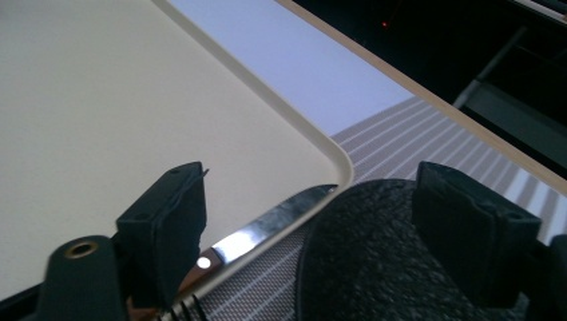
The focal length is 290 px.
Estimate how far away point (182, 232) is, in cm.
7.6
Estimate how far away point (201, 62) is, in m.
0.300
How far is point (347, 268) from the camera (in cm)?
17.1
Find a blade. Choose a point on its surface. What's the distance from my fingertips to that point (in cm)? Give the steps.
Where the fingertips would meet: at (305, 177), depth ≈ 11.2 cm
Blade: at (237, 244), depth ≈ 16.9 cm
Forward = object depth − fingertip depth = 16.9 − 11.2 = 5.7 cm
Right of the fingertips ≈ -3.5 cm
Down from the fingertips ≈ 4.2 cm
Distance = √(forward² + right² + down²) = √(5.7² + (-3.5)² + 4.2²) = 7.9 cm
